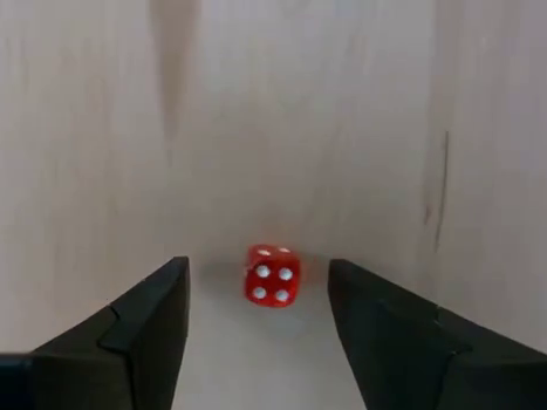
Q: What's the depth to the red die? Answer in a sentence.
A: The distance between the lens and the red die is 10.2cm.
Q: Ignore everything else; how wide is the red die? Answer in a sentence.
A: To fit around the red die, the fingers should spread 1.4cm.
